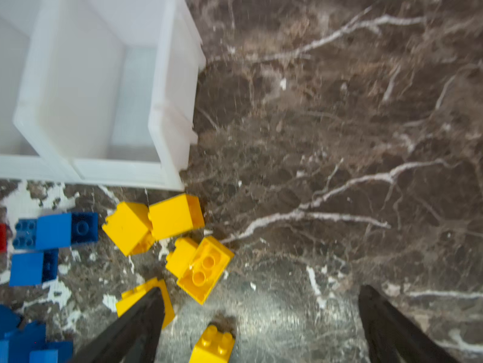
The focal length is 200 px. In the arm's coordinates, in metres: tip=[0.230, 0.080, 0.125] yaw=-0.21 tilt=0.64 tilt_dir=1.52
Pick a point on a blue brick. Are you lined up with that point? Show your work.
Blue brick: pixel (69, 230)
Spot straight below the gripper: (271, 254)
Gap right in the picture ≈ -0.201 m
Gap up in the picture ≈ 0.025 m
Picture right, in the arm's axes = (cos(yaw), sin(yaw)) = (cos(-0.21), sin(-0.21)) = (0.978, -0.208)
Picture up, in the arm's axes = (-sin(yaw), cos(yaw)) = (0.208, 0.978)
Move = gap right × picture right + gap up × picture up = -0.201 × (0.978, -0.208) + 0.025 × (0.208, 0.978) = (-0.191, 0.066) m
Target = tip + move = (0.230, 0.080) + (-0.191, 0.066) = (0.039, 0.146) m
Distance to move = √((-0.191)² + 0.066²) = 0.202 m
Lined up (within 0.02 m)? 0.202 ≥ 0.02, so no
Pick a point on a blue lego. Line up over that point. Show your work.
Blue lego: pixel (35, 267)
Spot straight below the gripper: (271, 254)
Gap right in the picture ≈ -0.253 m
Gap up in the picture ≈ -0.013 m
Picture right, in the arm's axes = (cos(yaw), sin(yaw)) = (cos(-0.21), sin(-0.21)) = (0.978, -0.208)
Picture up, in the arm's axes = (-sin(yaw), cos(yaw)) = (0.208, 0.978)
Move = gap right × picture right + gap up × picture up = -0.253 × (0.978, -0.208) + (-0.013) × (0.208, 0.978) = (-0.250, 0.040) m
Target = tip + move = (0.230, 0.080) + (-0.250, 0.040) = (-0.020, 0.120) m
Distance to move = √((-0.250)² + 0.040²) = 0.253 m
Already lined up (within 0.02 m)? 0.253 ≥ 0.02, so no
